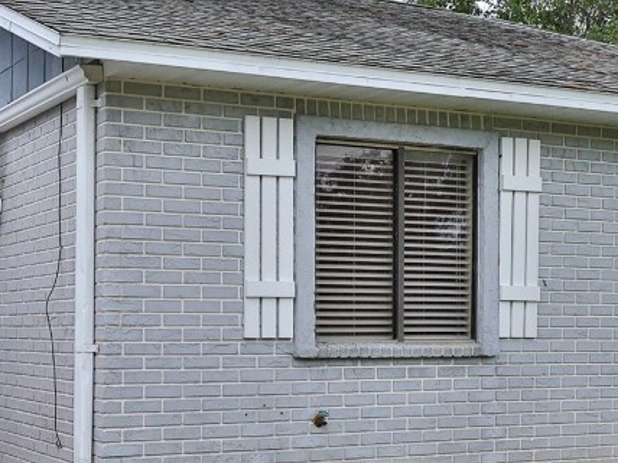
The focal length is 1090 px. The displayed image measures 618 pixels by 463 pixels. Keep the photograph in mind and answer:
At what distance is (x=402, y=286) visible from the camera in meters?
6.74

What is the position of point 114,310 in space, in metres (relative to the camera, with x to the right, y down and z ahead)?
(-1.01, 0.41, 5.61)

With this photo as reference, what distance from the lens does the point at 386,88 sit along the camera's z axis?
247 inches

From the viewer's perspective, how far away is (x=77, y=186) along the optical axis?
572 cm

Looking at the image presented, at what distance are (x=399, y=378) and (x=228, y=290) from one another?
125 centimetres

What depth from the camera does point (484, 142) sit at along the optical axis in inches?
276

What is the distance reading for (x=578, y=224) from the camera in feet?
24.4

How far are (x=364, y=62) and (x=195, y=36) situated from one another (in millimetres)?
977

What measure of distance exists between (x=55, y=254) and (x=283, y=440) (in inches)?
65.5

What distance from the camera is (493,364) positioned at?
7013 mm

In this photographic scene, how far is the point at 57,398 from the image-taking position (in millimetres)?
5995

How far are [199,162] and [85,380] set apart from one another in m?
1.33

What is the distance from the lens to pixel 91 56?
209 inches

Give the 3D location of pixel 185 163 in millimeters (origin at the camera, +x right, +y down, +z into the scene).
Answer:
(-673, -364, 5898)

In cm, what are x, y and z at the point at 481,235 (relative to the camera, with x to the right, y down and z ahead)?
(101, 4, 702)

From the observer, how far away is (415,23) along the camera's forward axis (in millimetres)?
9108

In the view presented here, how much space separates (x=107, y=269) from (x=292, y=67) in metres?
1.43

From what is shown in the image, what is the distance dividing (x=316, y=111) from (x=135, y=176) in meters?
1.22
